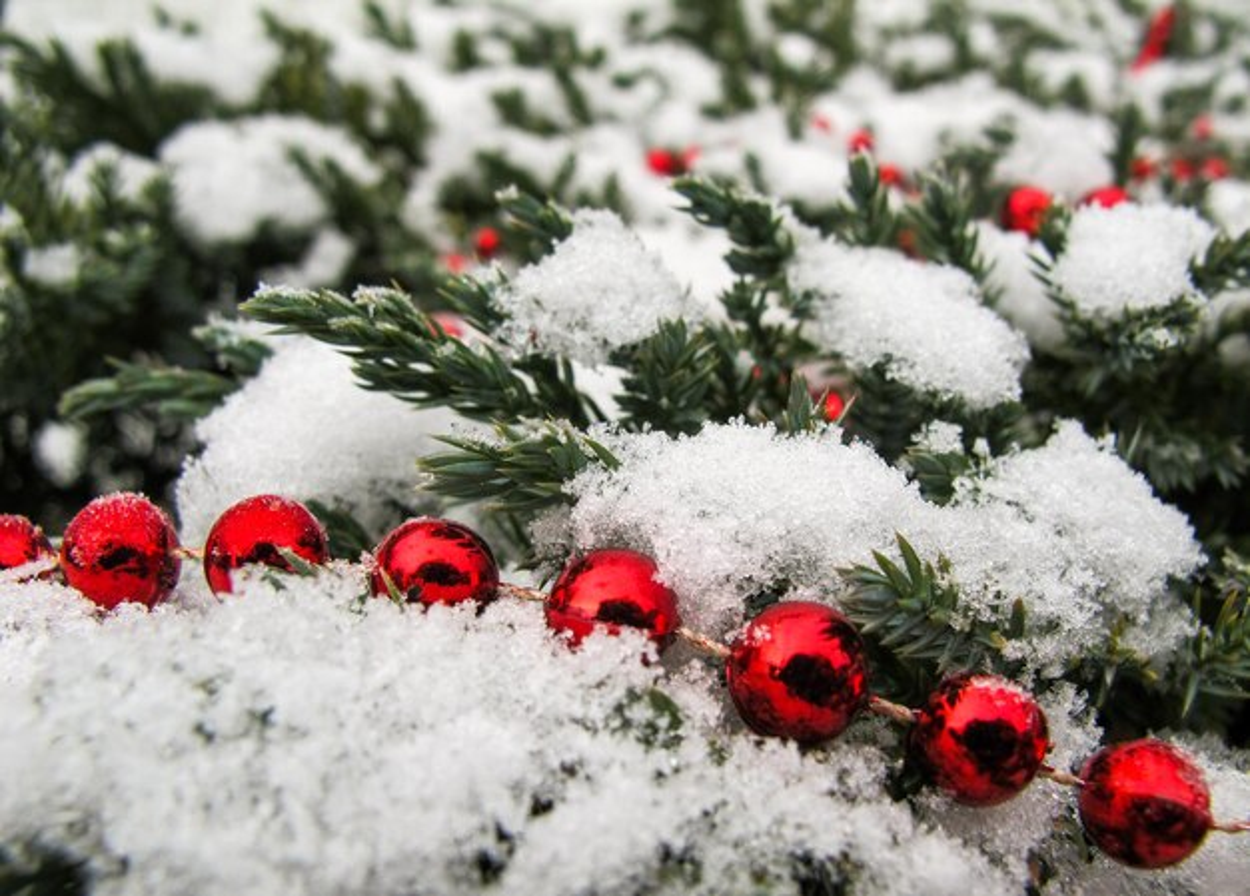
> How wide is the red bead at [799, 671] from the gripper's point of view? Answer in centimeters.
1.0cm.
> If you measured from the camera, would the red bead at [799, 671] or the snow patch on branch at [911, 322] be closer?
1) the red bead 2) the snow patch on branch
1)
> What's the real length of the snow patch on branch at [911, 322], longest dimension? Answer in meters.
0.025m.
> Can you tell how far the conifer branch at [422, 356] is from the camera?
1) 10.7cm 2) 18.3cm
1)
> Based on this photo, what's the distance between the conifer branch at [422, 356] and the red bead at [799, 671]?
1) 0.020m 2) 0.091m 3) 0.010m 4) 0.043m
4)
